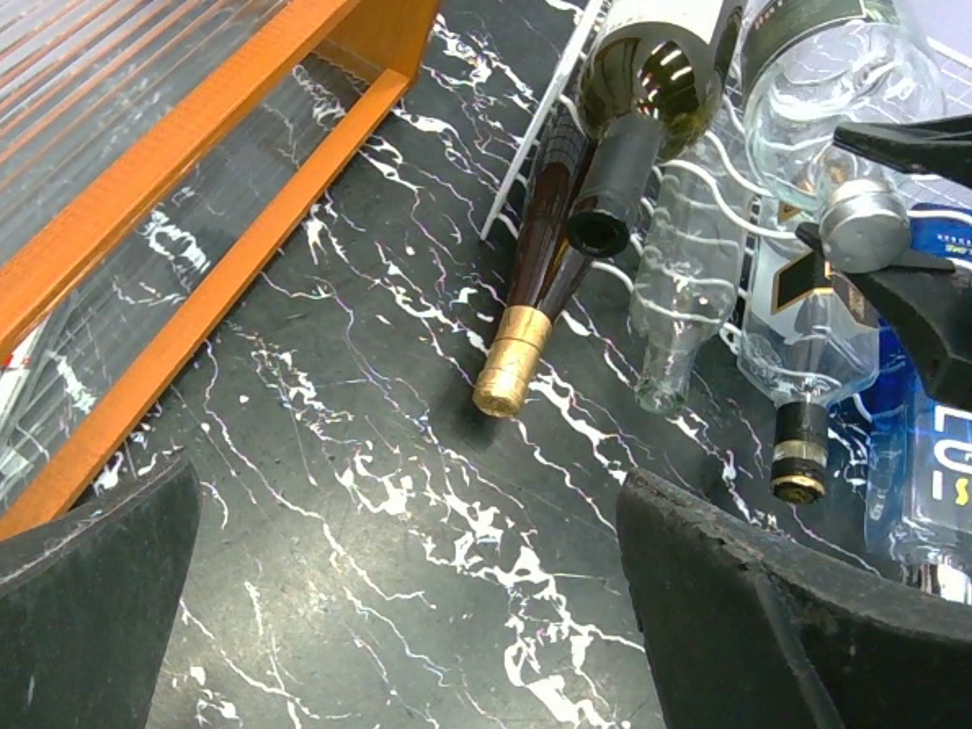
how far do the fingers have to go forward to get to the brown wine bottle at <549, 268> That'd be 25.3 cm.
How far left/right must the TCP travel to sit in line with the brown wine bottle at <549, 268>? Roughly 8.5 cm to the right.
